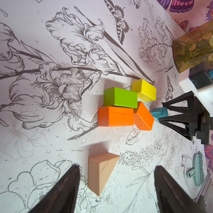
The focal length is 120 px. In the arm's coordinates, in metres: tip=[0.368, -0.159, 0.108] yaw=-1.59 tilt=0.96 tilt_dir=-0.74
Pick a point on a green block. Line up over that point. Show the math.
Green block: at (120, 97)
Spot straight below the gripper: (69, 154)
Gap right in the image ~ 0.068 m
Gap up in the image ~ 0.082 m
Image right, in the arm's axes = (cos(yaw), sin(yaw)) = (cos(-1.59), sin(-1.59)) = (-0.019, -1.000)
Image up, in the arm's axes = (-sin(yaw), cos(yaw)) = (1.000, -0.019)
Move = gap right * image right + gap up * image up = 0.068 * (-0.019, -1.000) + 0.082 * (1.000, -0.019) = (0.081, -0.070) m
Target = tip + move = (0.368, -0.159) + (0.081, -0.070) = (0.449, -0.229) m
Distance to move = sqrt(0.081**2 + (-0.070)**2) = 0.107 m
Already lined up (within 0.02 m)? 0.107 >= 0.02, so no
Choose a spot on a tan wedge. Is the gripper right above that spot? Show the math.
Tan wedge: at (101, 171)
Spot straight below the gripper: (69, 154)
Gap right in the image ~ 0.034 m
Gap up in the image ~ -0.021 m
Image right, in the arm's axes = (cos(yaw), sin(yaw)) = (cos(-1.59), sin(-1.59)) = (-0.019, -1.000)
Image up, in the arm's axes = (-sin(yaw), cos(yaw)) = (1.000, -0.019)
Move = gap right * image right + gap up * image up = 0.034 * (-0.019, -1.000) + (-0.021) * (1.000, -0.019) = (-0.022, -0.034) m
Target = tip + move = (0.368, -0.159) + (-0.022, -0.034) = (0.346, -0.193) m
Distance to move = sqrt((-0.022)**2 + (-0.034)**2) = 0.040 m
Lined up (within 0.02 m)? 0.040 >= 0.02, so no
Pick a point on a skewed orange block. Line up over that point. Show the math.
Skewed orange block: at (143, 116)
Spot straight below the gripper: (69, 154)
Gap right in the image ~ 0.135 m
Gap up in the image ~ 0.056 m
Image right, in the arm's axes = (cos(yaw), sin(yaw)) = (cos(-1.59), sin(-1.59)) = (-0.019, -1.000)
Image up, in the arm's axes = (-sin(yaw), cos(yaw)) = (1.000, -0.019)
Move = gap right * image right + gap up * image up = 0.135 * (-0.019, -1.000) + 0.056 * (1.000, -0.019) = (0.053, -0.136) m
Target = tip + move = (0.368, -0.159) + (0.053, -0.136) = (0.421, -0.295) m
Distance to move = sqrt(0.053**2 + (-0.136)**2) = 0.146 m
Already lined up (within 0.02 m)? 0.146 >= 0.02, so no
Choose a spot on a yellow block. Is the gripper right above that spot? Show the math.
Yellow block: at (144, 90)
Spot straight below the gripper: (69, 154)
Gap right in the image ~ 0.140 m
Gap up in the image ~ 0.110 m
Image right, in the arm's axes = (cos(yaw), sin(yaw)) = (cos(-1.59), sin(-1.59)) = (-0.019, -1.000)
Image up, in the arm's axes = (-sin(yaw), cos(yaw)) = (1.000, -0.019)
Move = gap right * image right + gap up * image up = 0.140 * (-0.019, -1.000) + 0.110 * (1.000, -0.019) = (0.107, -0.142) m
Target = tip + move = (0.368, -0.159) + (0.107, -0.142) = (0.475, -0.301) m
Distance to move = sqrt(0.107**2 + (-0.142)**2) = 0.178 m
Lined up (within 0.02 m)? 0.178 >= 0.02, so no
